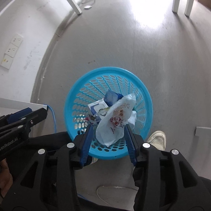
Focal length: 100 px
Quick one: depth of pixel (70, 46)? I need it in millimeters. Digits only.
653

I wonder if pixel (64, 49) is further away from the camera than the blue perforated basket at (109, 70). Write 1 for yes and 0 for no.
1

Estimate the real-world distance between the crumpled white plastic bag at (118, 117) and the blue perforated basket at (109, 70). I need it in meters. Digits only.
0.150

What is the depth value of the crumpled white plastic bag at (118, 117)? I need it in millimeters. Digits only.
318

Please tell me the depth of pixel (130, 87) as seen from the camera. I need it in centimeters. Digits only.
31.2

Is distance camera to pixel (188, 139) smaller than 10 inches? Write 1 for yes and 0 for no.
0

